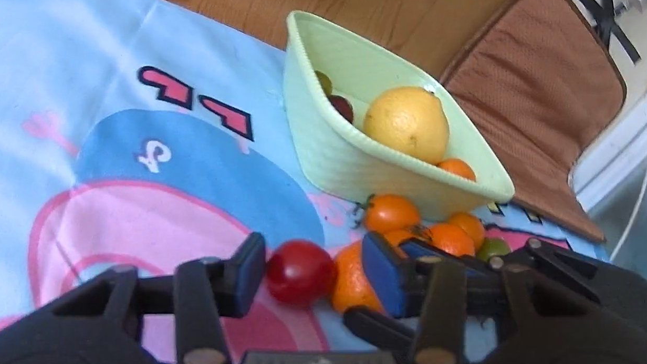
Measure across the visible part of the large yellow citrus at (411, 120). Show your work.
Real span ≈ 6.1 cm
Edges: (371, 103), (449, 136)
Span in the image = √((449 - 371)² + (136 - 103)²) = 85 px
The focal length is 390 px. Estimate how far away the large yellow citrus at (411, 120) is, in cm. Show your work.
Distance = focal length · real span / span in the image = 390 · 6.1 / 85 = 28.0 cm
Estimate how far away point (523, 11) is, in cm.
40.1
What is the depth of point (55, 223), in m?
0.126
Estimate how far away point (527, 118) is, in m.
0.509
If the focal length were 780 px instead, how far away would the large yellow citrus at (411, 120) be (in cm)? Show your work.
Distance = focal length · real span / span in the image = 780 · 6.1 / 85 = 56.0 cm
